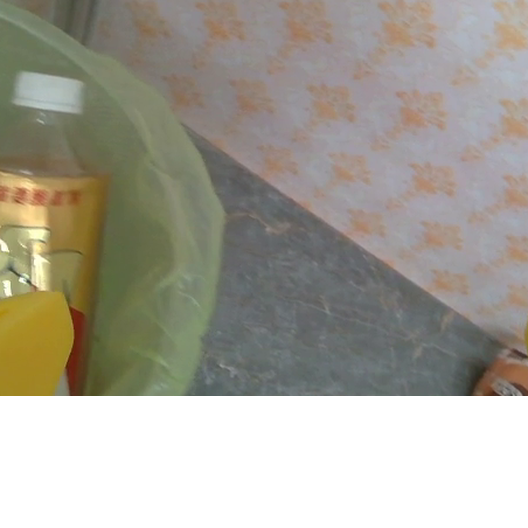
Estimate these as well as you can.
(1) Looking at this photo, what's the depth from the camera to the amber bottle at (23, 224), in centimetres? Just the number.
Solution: 20.0
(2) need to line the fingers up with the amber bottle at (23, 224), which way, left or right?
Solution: left
